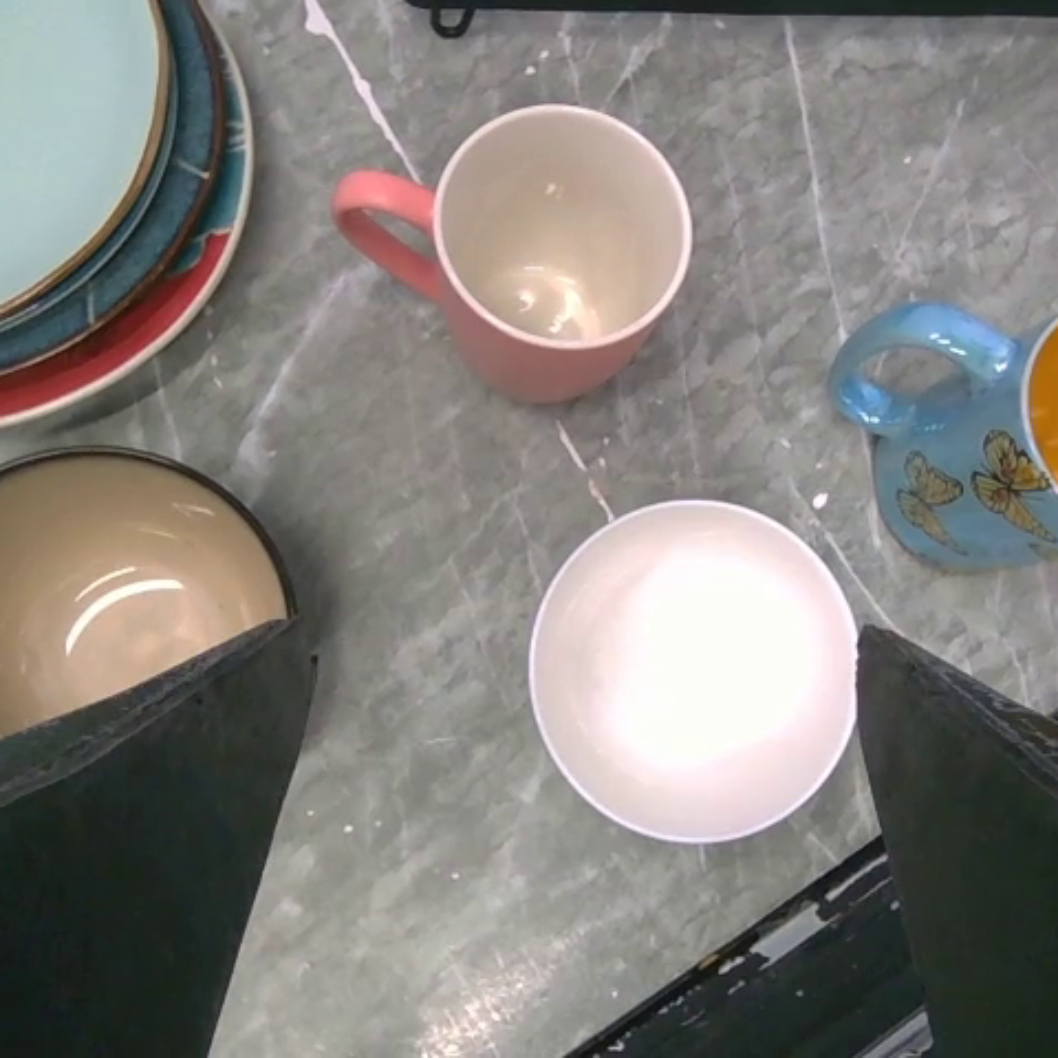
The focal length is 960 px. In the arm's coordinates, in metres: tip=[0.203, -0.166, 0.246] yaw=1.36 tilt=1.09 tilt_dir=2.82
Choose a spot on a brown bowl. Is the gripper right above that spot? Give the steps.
Brown bowl: at (91, 563)
Going straight down, the gripper lands at: (477, 689)
Offset right in the image ~ -0.135 m
Offset up in the image ~ 0.040 m
Image right, in the arm's axes = (cos(yaw), sin(yaw)) = (cos(1.36), sin(1.36)) = (0.209, 0.978)
Image up, in the arm's axes = (-sin(yaw), cos(yaw)) = (-0.978, 0.209)
Move = offset right * image right + offset up * image up = -0.135 * (0.209, 0.978) + 0.040 * (-0.978, 0.209) = (-0.067, -0.124) m
Goal = tip + move = (0.203, -0.166) + (-0.067, -0.124) = (0.136, -0.290) m
Length of the move = sqrt((-0.067)**2 + (-0.124)**2) = 0.141 m
Lined up (within 0.02 m)? 0.141 >= 0.02, so no
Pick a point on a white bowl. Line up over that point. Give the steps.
White bowl: at (693, 622)
Going straight down, the gripper lands at: (477, 689)
Offset right in the image ~ 0.078 m
Offset up in the image ~ 0.026 m
Image right, in the arm's axes = (cos(yaw), sin(yaw)) = (cos(1.36), sin(1.36)) = (0.209, 0.978)
Image up, in the arm's axes = (-sin(yaw), cos(yaw)) = (-0.978, 0.209)
Move = offset right * image right + offset up * image up = 0.078 * (0.209, 0.978) + 0.026 * (-0.978, 0.209) = (-0.009, 0.082) m
Goal = tip + move = (0.203, -0.166) + (-0.009, 0.082) = (0.194, -0.084) m
Length of the move = sqrt((-0.009)**2 + 0.082**2) = 0.082 m
Lined up before the move (within 0.02 m)? 0.082 >= 0.02, so no
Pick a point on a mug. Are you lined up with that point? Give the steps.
Mug: at (1006, 450)
Going straight down, the gripper lands at: (477, 689)
Offset right in the image ~ 0.165 m
Offset up in the image ~ 0.078 m
Image right, in the arm's axes = (cos(yaw), sin(yaw)) = (cos(1.36), sin(1.36)) = (0.209, 0.978)
Image up, in the arm's axes = (-sin(yaw), cos(yaw)) = (-0.978, 0.209)
Move = offset right * image right + offset up * image up = 0.165 * (0.209, 0.978) + 0.078 * (-0.978, 0.209) = (-0.042, 0.178) m
Goal = tip + move = (0.203, -0.166) + (-0.042, 0.178) = (0.161, 0.012) m
Length of the move = sqrt((-0.042)**2 + 0.178**2) = 0.183 m
Lined up (within 0.02 m)? 0.183 >= 0.02, so no
